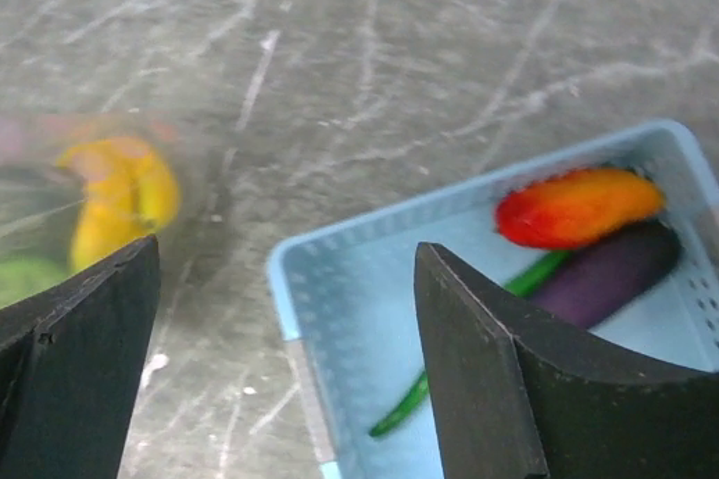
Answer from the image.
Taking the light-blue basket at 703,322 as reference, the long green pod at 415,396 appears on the left side in the photo.
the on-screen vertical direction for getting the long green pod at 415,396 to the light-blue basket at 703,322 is up
